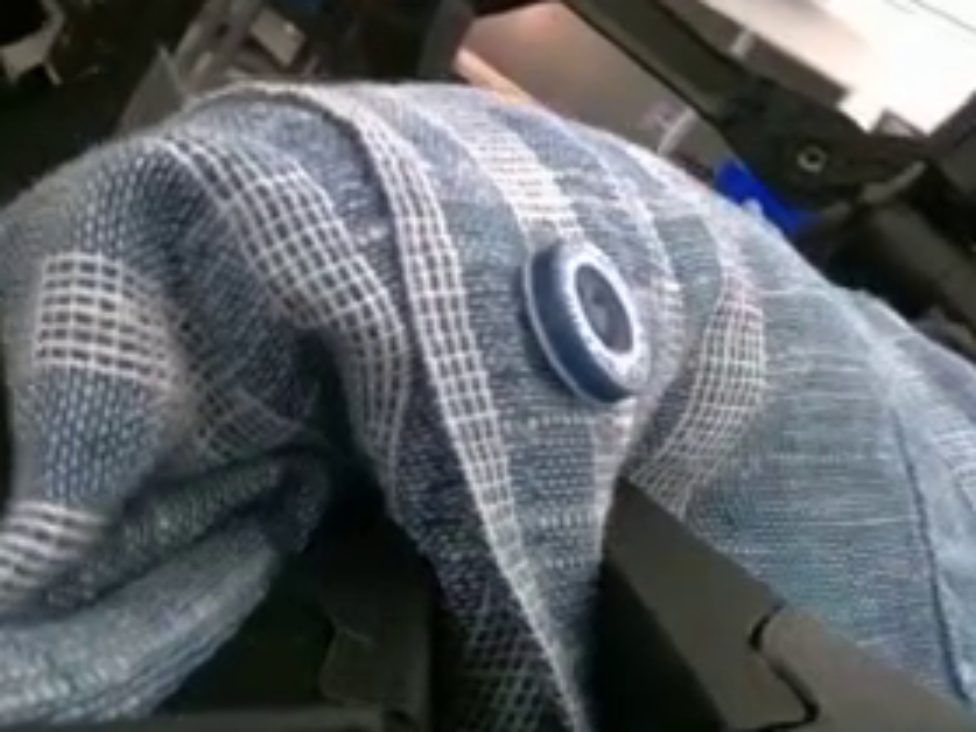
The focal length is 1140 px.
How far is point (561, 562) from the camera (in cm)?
7.7
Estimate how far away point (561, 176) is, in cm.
8.6
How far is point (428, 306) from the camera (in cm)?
7.6
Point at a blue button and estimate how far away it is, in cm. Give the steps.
Position in the image: (589, 316)
Opposite edges: (553, 242), (617, 402)
Apparent span = √((617 − 553)² + (402 − 242)²) = 172 px
Physical span ≈ 1.2 cm
Distance = focal length × physical span ÷ apparent span = 1140 × 1.2 ÷ 172 = 8.0 cm
